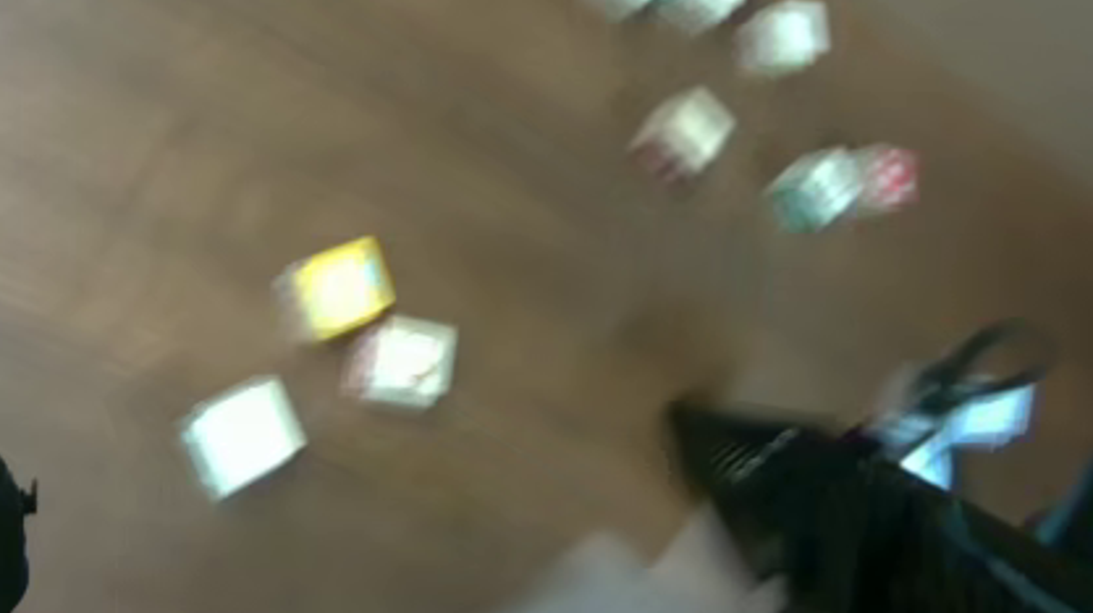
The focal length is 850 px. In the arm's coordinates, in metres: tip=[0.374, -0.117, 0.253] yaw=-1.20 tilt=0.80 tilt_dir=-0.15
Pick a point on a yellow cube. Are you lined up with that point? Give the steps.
Yellow cube: pixel (336, 284)
Going straight down, the gripper lands at: (122, 422)
Gap right in the image ≈ 0.073 m
Gap up in the image ≈ 0.054 m
Image right, in the arm's axes = (cos(yaw), sin(yaw)) = (cos(-1.20), sin(-1.20)) = (0.362, -0.932)
Image up, in the arm's axes = (-sin(yaw), cos(yaw)) = (0.932, 0.362)
Move = gap right · image right + gap up · image up = 0.073 · (0.362, -0.932) + 0.054 · (0.932, 0.362) = (0.077, -0.048) m
Goal = tip + move = (0.374, -0.117) + (0.077, -0.048) = (0.451, -0.165) m
Distance to move = √(0.077² + (-0.048)²) = 0.091 m
Lined up (within 0.02 m)? 0.091 ≥ 0.02, so no
